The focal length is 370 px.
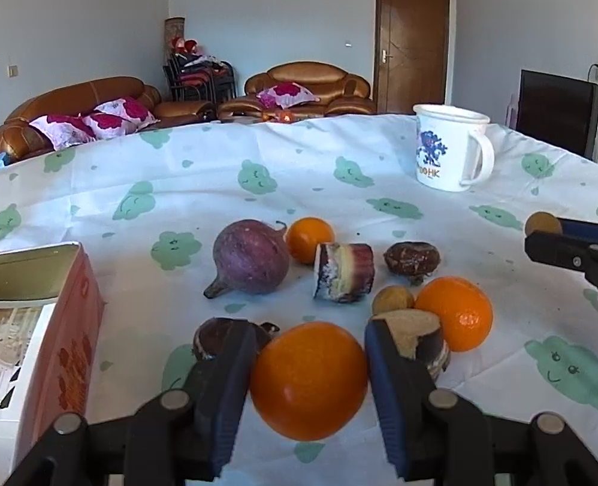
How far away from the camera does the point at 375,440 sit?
0.146 metres

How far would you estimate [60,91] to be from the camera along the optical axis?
228.1 cm

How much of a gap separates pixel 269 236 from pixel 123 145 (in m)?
0.294

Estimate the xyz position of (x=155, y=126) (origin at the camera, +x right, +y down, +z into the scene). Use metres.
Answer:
(-1.195, -0.957, 2.770)

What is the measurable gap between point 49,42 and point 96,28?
0.654 meters

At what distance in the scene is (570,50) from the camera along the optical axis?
147.2 centimetres

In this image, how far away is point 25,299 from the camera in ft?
0.725

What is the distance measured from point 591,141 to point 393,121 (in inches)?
47.24

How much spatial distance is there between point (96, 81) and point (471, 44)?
365.9cm

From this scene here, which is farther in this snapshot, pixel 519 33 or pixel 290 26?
pixel 290 26

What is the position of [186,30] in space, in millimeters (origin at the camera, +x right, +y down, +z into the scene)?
(-1450, -2681, 3926)

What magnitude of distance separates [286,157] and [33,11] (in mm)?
3102

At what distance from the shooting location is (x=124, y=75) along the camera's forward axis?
327.3cm

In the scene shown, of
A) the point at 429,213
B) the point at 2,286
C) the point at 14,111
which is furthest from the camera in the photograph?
the point at 14,111

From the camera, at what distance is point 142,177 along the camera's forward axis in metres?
0.402

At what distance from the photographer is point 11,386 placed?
15.3cm

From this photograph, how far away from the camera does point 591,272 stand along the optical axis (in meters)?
0.139

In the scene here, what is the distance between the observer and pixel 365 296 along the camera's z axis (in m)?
0.241

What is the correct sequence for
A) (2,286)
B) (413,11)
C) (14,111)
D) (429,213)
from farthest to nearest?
(413,11), (14,111), (429,213), (2,286)

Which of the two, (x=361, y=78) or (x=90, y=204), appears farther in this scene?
(x=361, y=78)

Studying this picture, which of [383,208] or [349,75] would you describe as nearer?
[383,208]

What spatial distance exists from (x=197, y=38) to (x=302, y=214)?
4.593 m

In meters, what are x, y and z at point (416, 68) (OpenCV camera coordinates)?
(1.379, -2.066, 3.839)
